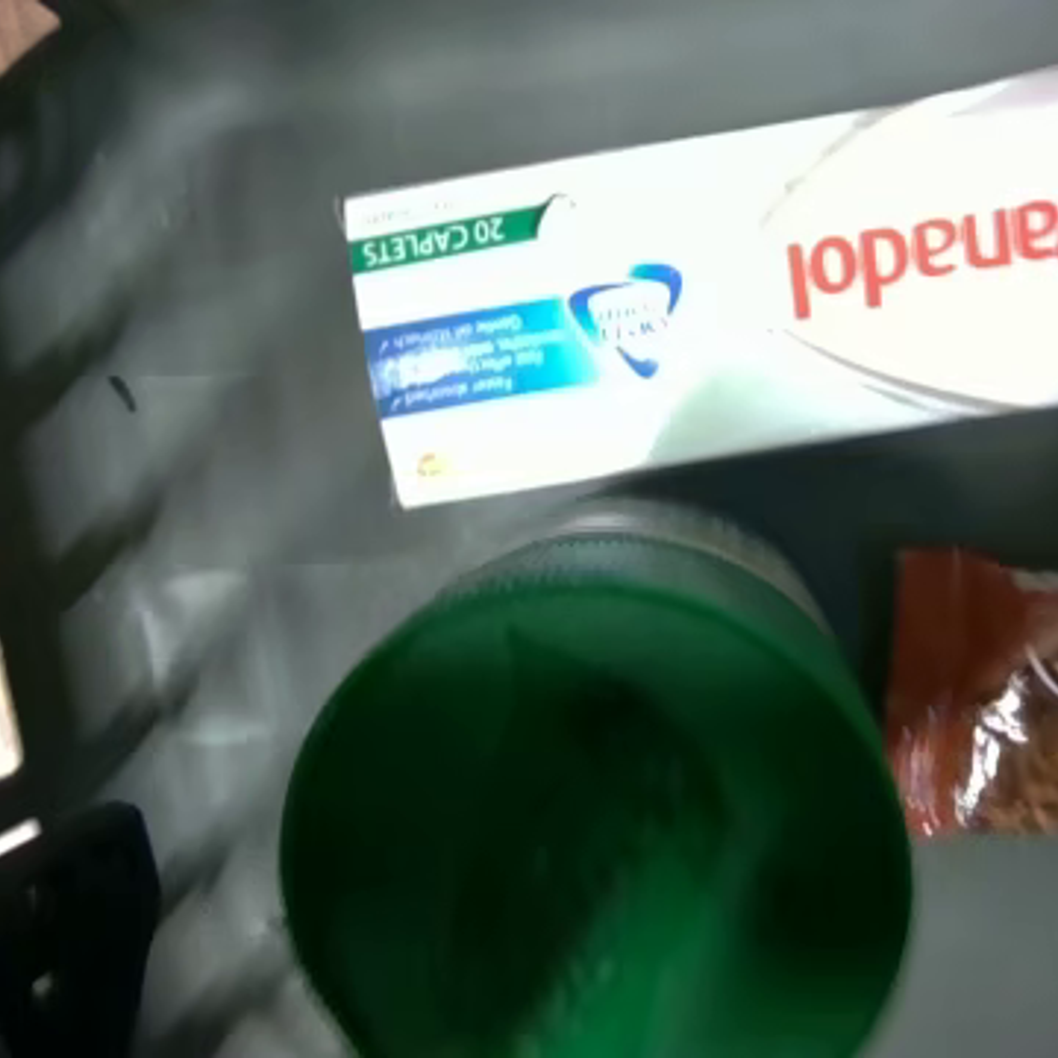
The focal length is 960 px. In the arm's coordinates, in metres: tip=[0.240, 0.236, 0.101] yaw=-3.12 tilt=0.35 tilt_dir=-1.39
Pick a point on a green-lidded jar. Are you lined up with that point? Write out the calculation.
Green-lidded jar: at (601, 841)
Going straight down, the gripper lands at: (620, 867)
Error right in the picture ≈ -0.001 m
Error up in the picture ≈ 0.005 m
Picture right, in the arm's axes = (cos(yaw), sin(yaw)) = (cos(-3.12), sin(-3.12)) = (-1.000, -0.022)
Picture up, in the arm's axes = (-sin(yaw), cos(yaw)) = (0.022, -1.000)
Move = error right · picture right + error up · picture up = -0.001 · (-1.000, -0.022) + 0.005 · (0.022, -1.000) = (0.001, -0.005) m
New position = tip + move = (0.240, 0.236) + (0.001, -0.005) = (0.241, 0.231) m
Length of the move = √(0.001² + (-0.005)²) = 0.005 m
Lined up (within 0.02 m)? 0.005 < 0.02, so yes
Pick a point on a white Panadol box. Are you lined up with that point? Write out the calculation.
White Panadol box: at (874, 268)
Going straight down, the gripper lands at: (620, 867)
Error right in the picture ≈ 0.033 m
Error up in the picture ≈ 0.067 m
Picture right, in the arm's axes = (cos(yaw), sin(yaw)) = (cos(-3.12), sin(-3.12)) = (-1.000, -0.022)
Picture up, in the arm's axes = (-sin(yaw), cos(yaw)) = (0.022, -1.000)
Move = error right · picture right + error up · picture up = 0.033 · (-1.000, -0.022) + 0.067 · (0.022, -1.000) = (-0.032, -0.068) m
New position = tip + move = (0.240, 0.236) + (-0.032, -0.068) = (0.208, 0.168) m
Length of the move = √((-0.032)² + (-0.068)²) = 0.075 m
Lined up (within 0.02 m)? 0.075 ≥ 0.02, so no
